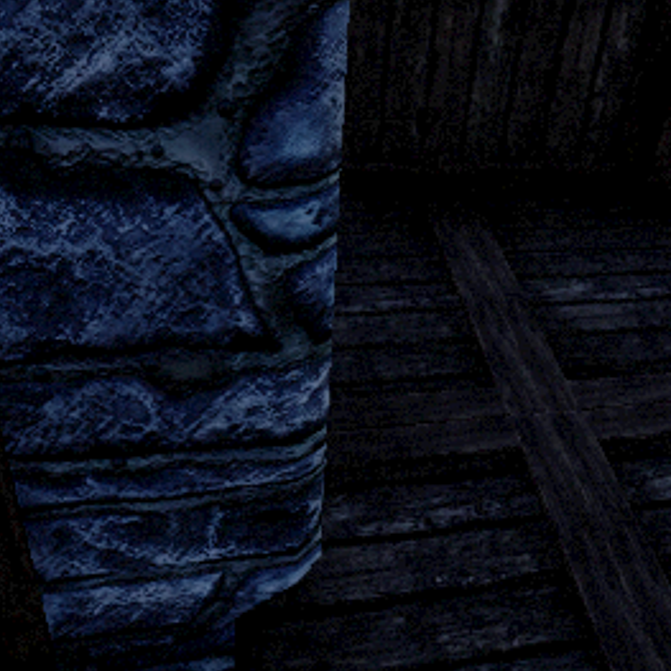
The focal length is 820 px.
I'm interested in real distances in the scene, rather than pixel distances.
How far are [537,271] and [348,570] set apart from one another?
1966mm

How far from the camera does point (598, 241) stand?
4327 millimetres

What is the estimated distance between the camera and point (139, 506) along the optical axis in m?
2.09

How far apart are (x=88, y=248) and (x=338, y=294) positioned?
7.57 ft

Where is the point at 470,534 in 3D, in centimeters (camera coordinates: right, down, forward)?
(48, 66, 286)

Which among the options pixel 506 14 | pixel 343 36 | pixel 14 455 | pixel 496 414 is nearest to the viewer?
pixel 343 36

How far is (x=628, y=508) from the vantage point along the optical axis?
290cm

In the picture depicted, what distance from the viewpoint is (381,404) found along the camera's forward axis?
3.28m

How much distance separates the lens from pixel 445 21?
382 cm

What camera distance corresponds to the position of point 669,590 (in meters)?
2.65

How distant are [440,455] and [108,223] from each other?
6.00ft

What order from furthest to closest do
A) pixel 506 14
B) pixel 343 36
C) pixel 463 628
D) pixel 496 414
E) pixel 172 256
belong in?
1. pixel 506 14
2. pixel 496 414
3. pixel 463 628
4. pixel 172 256
5. pixel 343 36

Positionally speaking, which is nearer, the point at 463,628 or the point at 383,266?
the point at 463,628

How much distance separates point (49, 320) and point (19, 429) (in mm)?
307

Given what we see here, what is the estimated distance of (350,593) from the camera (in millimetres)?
2690

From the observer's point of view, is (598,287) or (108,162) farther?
(598,287)

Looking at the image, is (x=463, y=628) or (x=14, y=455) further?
(x=463, y=628)

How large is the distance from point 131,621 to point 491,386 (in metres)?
1.66

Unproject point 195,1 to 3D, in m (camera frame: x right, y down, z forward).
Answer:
(-0.23, -0.56, 1.33)

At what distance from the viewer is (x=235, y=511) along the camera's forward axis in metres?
2.15

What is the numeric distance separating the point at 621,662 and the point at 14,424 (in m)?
1.81

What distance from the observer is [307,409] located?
2023 millimetres

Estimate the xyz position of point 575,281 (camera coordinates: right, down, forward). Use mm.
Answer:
(1226, -281, 4019)
